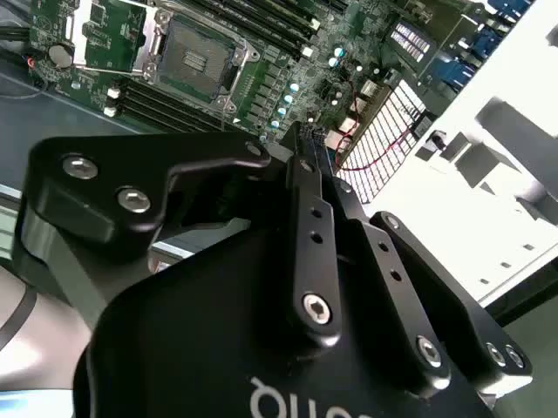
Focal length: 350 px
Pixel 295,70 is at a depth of 32.0 centimeters.
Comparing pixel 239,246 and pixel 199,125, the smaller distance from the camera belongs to pixel 239,246.
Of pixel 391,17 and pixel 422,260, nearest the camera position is pixel 422,260.
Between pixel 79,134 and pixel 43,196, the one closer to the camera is pixel 43,196.
